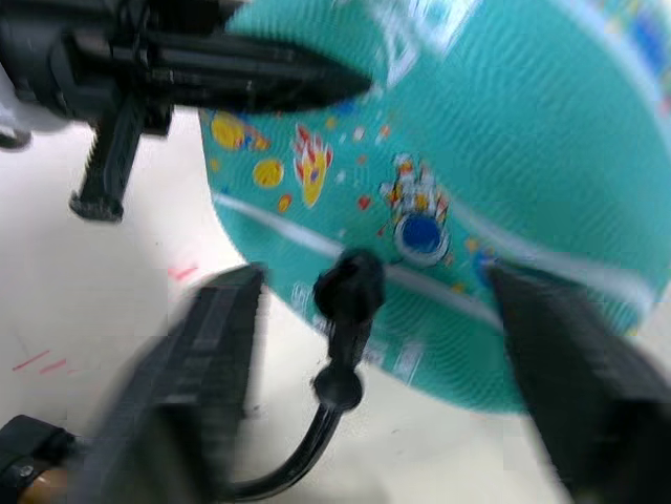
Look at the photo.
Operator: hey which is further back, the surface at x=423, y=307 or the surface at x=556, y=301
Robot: the surface at x=423, y=307
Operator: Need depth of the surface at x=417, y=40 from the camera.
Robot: approx. 4.5 inches
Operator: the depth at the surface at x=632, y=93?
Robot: approx. 3.6 inches
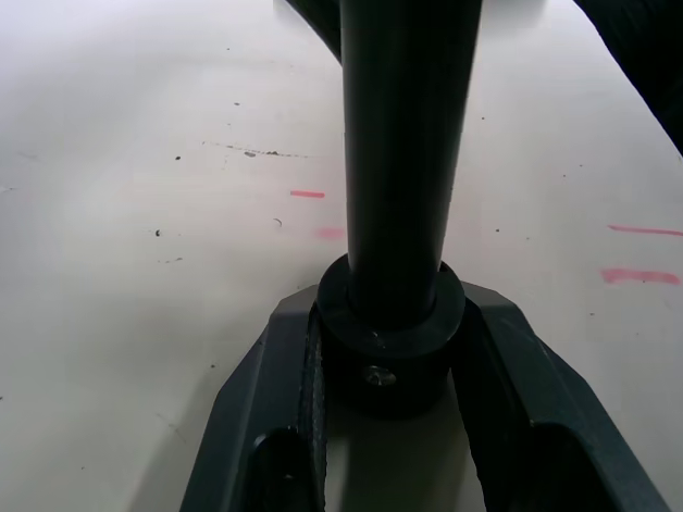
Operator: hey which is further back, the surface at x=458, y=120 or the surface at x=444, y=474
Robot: the surface at x=444, y=474
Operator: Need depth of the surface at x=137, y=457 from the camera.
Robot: approx. 3.2 inches
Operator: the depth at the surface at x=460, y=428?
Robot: approx. 3.4 inches
